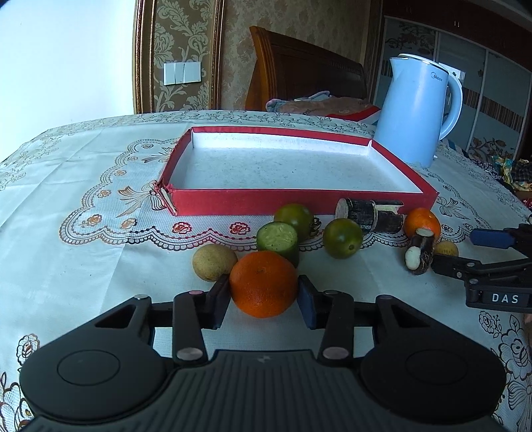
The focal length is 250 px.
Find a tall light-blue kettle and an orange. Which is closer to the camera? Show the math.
Tall light-blue kettle: pixel (411, 129), depth ≈ 42.1 cm
Orange: pixel (263, 281), depth ≈ 13.2 cm
Compare the depths: 13.2 < 42.1
Answer: orange
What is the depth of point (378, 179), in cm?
34.6
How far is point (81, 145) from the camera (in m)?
0.385
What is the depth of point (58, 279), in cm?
14.7
